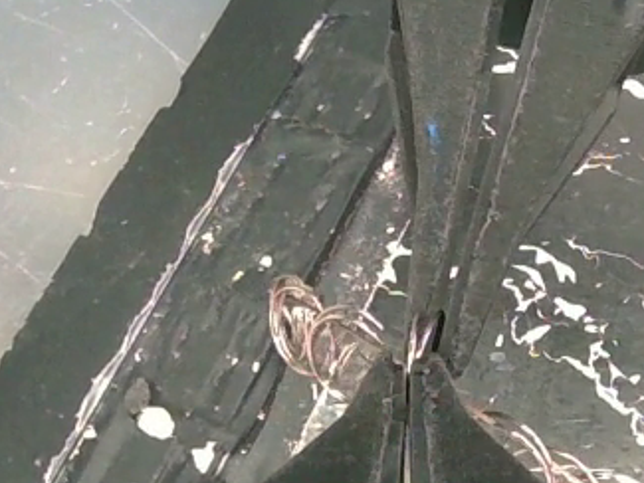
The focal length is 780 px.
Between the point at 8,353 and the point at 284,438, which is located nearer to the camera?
the point at 284,438

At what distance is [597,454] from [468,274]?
221 millimetres

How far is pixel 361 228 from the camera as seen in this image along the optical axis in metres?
0.389

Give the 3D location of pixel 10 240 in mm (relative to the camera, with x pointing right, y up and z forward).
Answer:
(-158, 0, 420)

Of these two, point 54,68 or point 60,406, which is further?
point 54,68

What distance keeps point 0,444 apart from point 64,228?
11.0 cm

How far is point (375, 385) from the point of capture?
0.411 ft

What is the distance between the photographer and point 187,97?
434 millimetres

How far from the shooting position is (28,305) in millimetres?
402

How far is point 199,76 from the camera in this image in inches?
17.27

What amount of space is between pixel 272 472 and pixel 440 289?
236 mm

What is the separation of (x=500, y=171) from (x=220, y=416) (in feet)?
0.867

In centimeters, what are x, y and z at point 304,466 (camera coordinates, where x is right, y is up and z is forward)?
(-0.2, -2.6, 9.1)

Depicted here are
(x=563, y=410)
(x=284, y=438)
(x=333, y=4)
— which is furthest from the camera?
(x=333, y=4)

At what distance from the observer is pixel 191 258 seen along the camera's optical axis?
1.302 feet

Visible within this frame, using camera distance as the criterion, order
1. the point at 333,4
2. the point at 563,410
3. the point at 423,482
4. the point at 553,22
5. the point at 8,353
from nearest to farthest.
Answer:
1. the point at 423,482
2. the point at 553,22
3. the point at 563,410
4. the point at 8,353
5. the point at 333,4

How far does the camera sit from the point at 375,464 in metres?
0.091

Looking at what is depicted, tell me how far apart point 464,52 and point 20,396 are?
0.324 m

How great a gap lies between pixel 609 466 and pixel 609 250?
10.0 cm

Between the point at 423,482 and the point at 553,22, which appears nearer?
the point at 423,482

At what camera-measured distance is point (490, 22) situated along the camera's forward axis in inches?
4.77

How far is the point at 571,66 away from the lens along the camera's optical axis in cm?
12.0

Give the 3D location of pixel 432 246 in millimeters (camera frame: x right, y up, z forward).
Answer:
(20, -1, 138)
